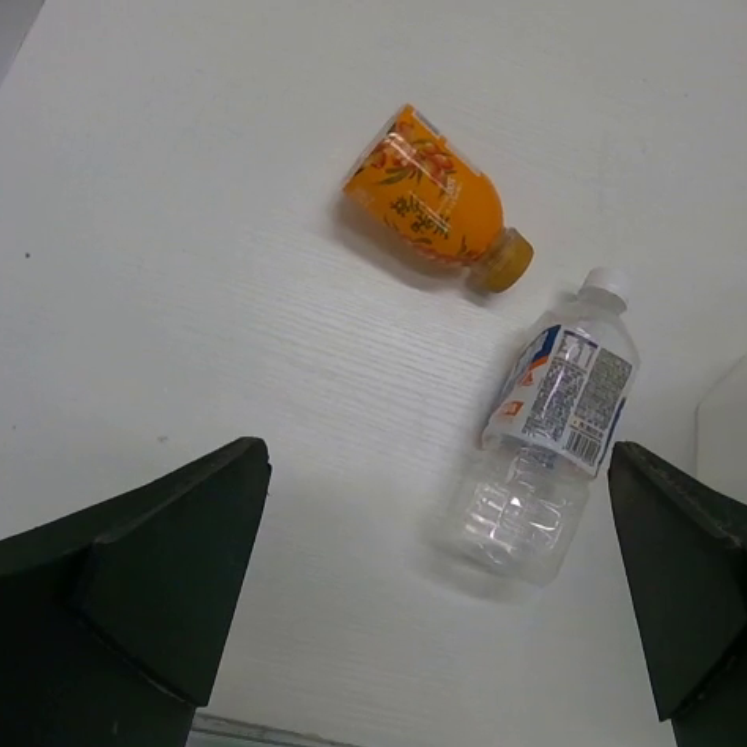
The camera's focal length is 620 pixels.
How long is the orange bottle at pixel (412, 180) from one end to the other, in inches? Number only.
4.6
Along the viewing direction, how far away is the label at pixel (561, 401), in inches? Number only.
13.5
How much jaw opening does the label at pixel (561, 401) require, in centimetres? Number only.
6.7
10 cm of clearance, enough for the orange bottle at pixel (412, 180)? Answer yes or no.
yes
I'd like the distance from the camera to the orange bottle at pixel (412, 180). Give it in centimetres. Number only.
33.4
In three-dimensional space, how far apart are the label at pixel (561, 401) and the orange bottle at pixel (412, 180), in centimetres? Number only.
14.5
